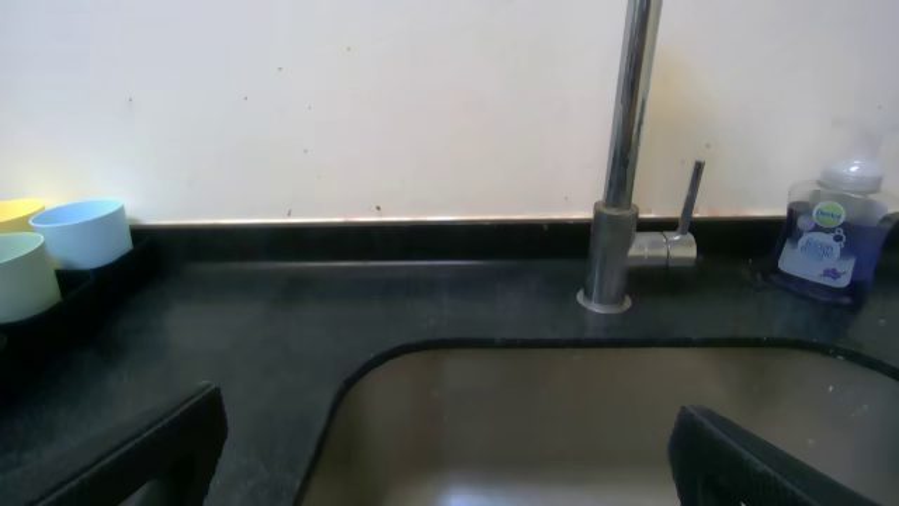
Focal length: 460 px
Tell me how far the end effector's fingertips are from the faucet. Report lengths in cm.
roughly 33.2 cm
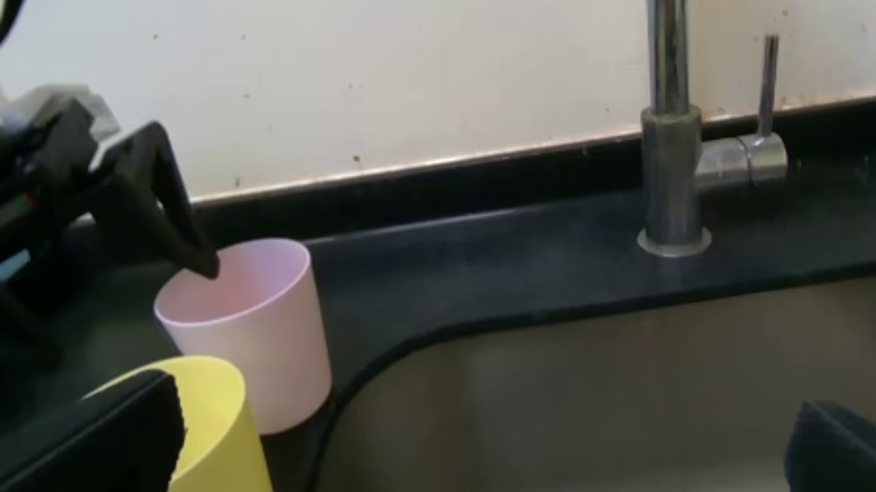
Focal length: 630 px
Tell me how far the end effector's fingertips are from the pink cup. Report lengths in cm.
roughly 22.7 cm
